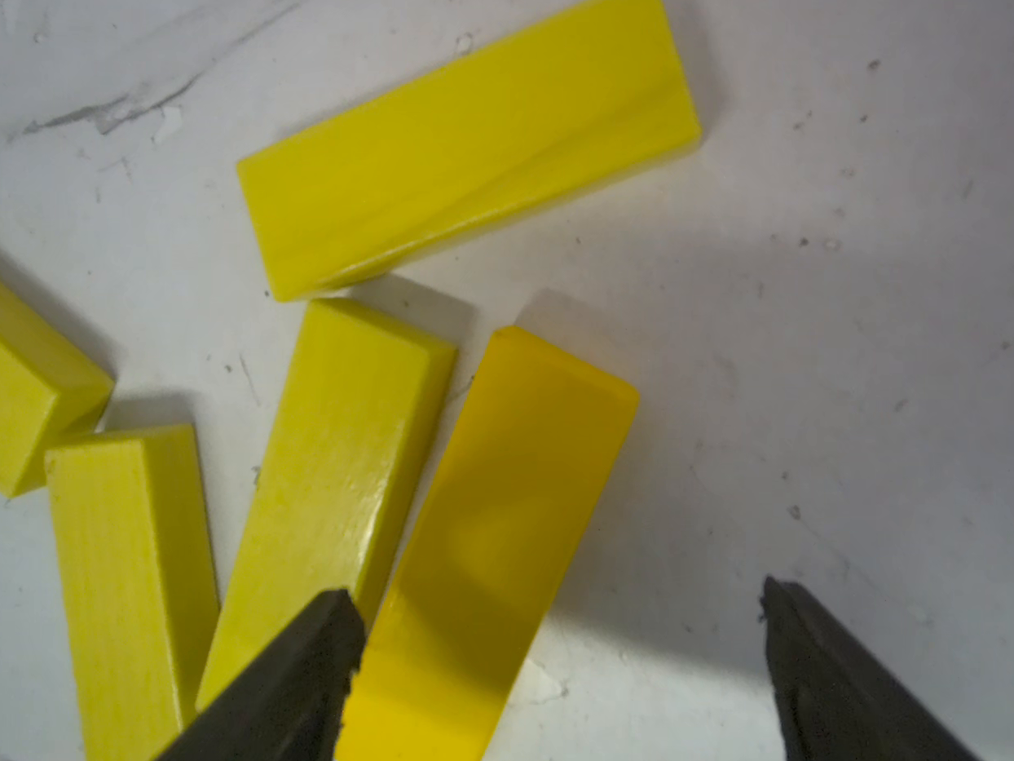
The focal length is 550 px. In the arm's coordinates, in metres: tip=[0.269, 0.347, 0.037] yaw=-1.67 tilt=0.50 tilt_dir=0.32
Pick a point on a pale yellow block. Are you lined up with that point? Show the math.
Pale yellow block: pixel (332, 471)
Where the gripper would land: (566, 599)
Gap right in the image ≈ -0.050 m
Gap up in the image ≈ 0.018 m
Image right, in the arm's axes = (cos(yaw), sin(yaw)) = (cos(-1.67), sin(-1.67)) = (-0.099, -0.995)
Image up, in the arm's axes = (-sin(yaw), cos(yaw)) = (0.995, -0.099)
Move = gap right × image right + gap up × image up = -0.050 × (-0.099, -0.995) + 0.018 × (0.995, -0.099) = (0.023, 0.048) m
Target = tip + move = (0.269, 0.347) + (0.023, 0.048) = (0.292, 0.395) m
Distance to move = √(0.023² + 0.048²) = 0.053 m
Lined up (within 0.02 m)? 0.053 ≥ 0.02, so no
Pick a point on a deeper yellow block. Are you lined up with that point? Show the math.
Deeper yellow block: pixel (502, 503)
Where the gripper would land: (566, 599)
Gap right in the image ≈ -0.013 m
Gap up in the image ≈ 0.016 m
Image right, in the arm's axes = (cos(yaw), sin(yaw)) = (cos(-1.67), sin(-1.67)) = (-0.099, -0.995)
Image up, in the arm's axes = (-sin(yaw), cos(yaw)) = (0.995, -0.099)
Move = gap right × image right + gap up × image up = -0.013 × (-0.099, -0.995) + 0.016 × (0.995, -0.099) = (0.017, 0.011) m
Target = tip + move = (0.269, 0.347) + (0.017, 0.011) = (0.286, 0.358) m
Distance to move = √(0.017² + 0.011²) = 0.02025 m
Lined up (within 0.02 m)? 0.02025 ≥ 0.02, so no
